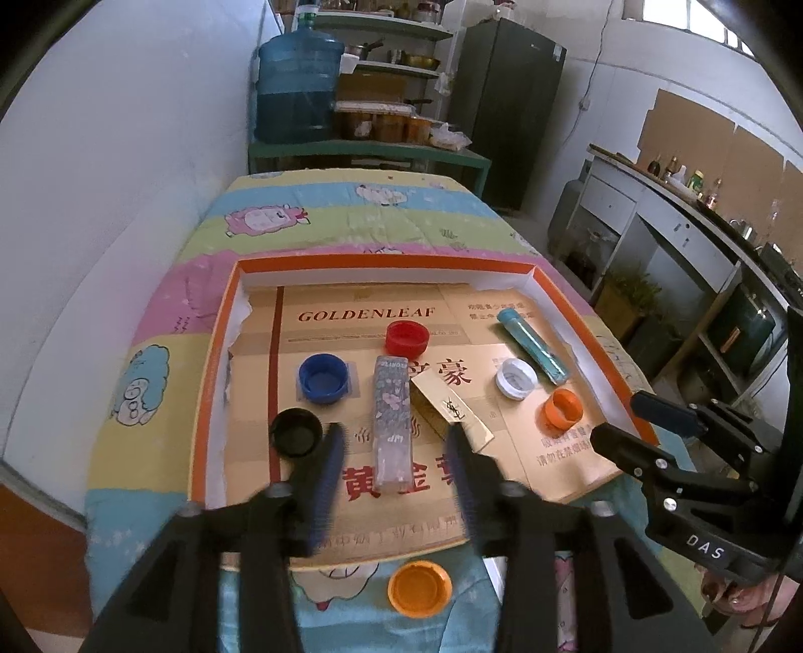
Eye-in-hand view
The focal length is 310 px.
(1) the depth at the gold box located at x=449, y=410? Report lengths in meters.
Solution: 0.174 m
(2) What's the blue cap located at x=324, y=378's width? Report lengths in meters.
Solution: 0.032 m
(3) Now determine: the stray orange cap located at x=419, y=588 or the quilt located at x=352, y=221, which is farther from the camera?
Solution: the quilt
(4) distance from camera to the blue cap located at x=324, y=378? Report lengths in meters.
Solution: 0.186 m
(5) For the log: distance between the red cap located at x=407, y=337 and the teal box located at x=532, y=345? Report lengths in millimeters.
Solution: 106 mm
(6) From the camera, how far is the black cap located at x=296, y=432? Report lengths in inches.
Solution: 6.3 in
